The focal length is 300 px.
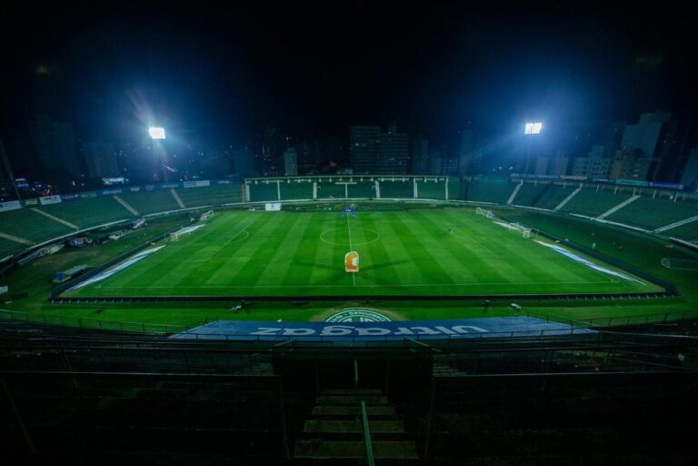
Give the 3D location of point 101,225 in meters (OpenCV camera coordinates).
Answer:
(-42.99, -1.34, 52.50)

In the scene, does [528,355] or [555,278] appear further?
[555,278]

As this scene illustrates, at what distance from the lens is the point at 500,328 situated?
19016mm

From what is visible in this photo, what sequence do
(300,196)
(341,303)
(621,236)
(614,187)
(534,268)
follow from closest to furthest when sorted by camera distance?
(341,303) → (534,268) → (621,236) → (614,187) → (300,196)

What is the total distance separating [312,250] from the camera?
38438mm

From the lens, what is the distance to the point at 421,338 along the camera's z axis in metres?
16.5

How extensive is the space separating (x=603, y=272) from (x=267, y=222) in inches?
1848

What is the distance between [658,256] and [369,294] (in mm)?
36533

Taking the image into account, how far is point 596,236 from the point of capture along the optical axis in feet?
146

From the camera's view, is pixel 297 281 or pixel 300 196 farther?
pixel 300 196

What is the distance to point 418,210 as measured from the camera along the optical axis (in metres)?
63.5

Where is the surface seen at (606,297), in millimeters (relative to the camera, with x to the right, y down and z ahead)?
(22335, 5554, 26219)

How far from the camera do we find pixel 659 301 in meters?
25.5

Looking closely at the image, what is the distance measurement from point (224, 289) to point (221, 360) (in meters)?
15.6

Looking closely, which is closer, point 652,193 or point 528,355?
point 528,355

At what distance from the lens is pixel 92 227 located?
50969mm

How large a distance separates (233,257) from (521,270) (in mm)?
32486

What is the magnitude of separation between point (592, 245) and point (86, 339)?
168 ft

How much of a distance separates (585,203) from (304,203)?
59.3 metres

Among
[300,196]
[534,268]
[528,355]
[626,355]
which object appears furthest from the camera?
[300,196]

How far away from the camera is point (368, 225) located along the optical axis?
50906 mm

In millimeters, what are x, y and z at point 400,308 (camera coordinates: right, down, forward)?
(4252, 6284, 25047)

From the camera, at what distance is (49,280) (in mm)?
31406
